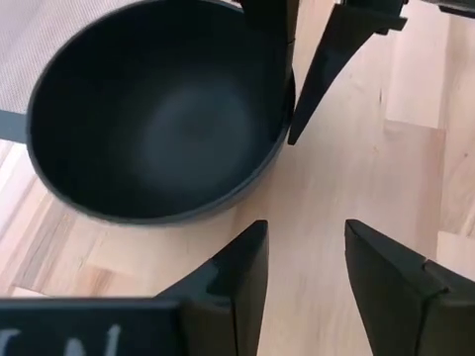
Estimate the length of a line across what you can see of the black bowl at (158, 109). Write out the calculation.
Real span ≈ 14.5 cm
Opposite edges: (27, 112), (291, 112)
Span in the image = 291 - 27 = 264 px
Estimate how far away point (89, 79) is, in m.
0.201
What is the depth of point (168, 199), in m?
0.197
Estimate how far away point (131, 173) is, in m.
0.204
